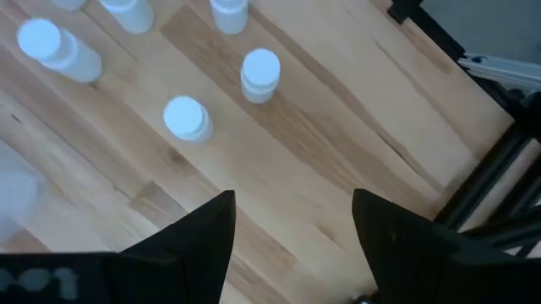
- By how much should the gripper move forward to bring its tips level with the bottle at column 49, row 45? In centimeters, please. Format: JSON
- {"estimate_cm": 16.4}
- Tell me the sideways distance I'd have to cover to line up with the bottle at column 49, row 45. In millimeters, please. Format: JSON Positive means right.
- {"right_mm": -210}
